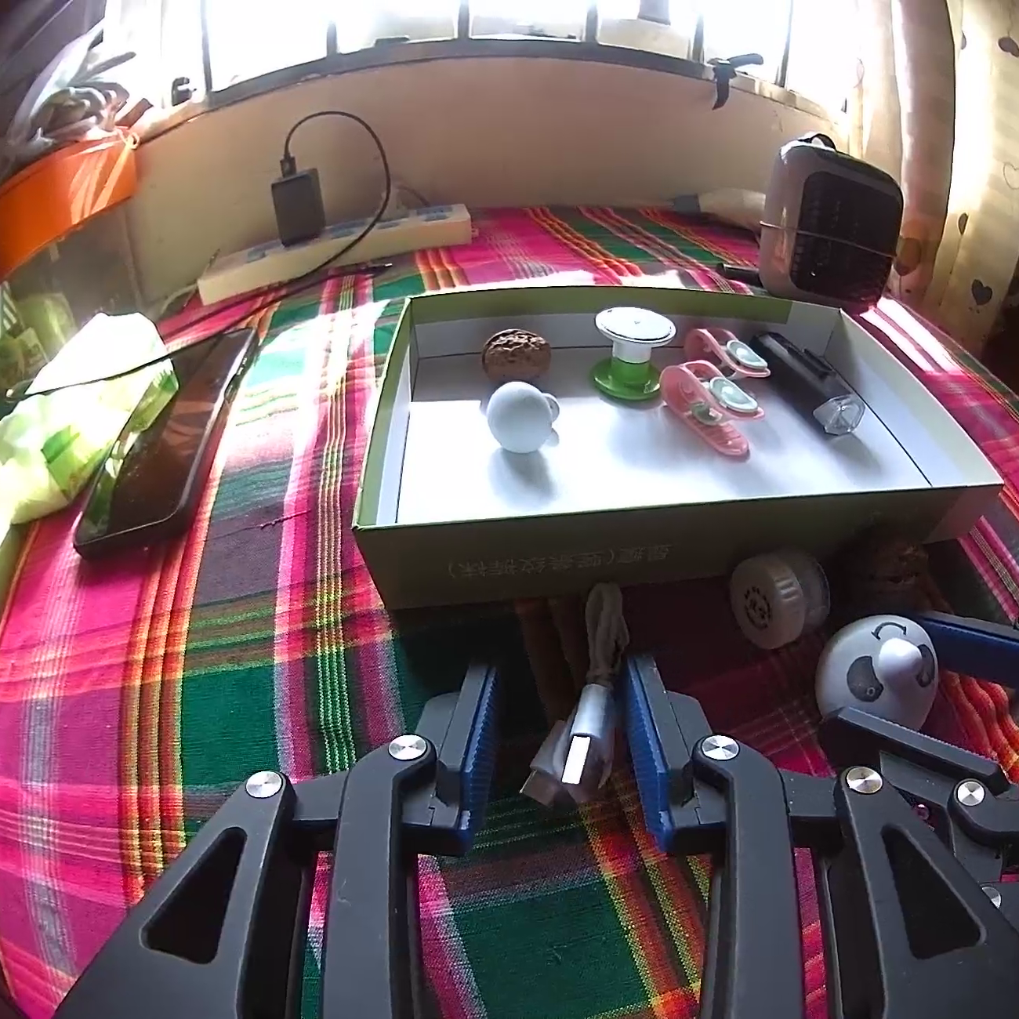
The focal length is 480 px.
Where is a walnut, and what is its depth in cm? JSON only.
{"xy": [517, 353], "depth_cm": 19.0}
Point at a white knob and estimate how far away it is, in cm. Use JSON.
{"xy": [520, 416], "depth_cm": 16.7}
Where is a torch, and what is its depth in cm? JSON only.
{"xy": [810, 381], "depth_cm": 19.7}
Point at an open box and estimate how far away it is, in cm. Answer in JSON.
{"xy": [672, 534], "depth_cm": 12.4}
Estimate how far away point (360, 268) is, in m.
0.325
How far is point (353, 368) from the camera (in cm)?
22.0
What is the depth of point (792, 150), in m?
0.230
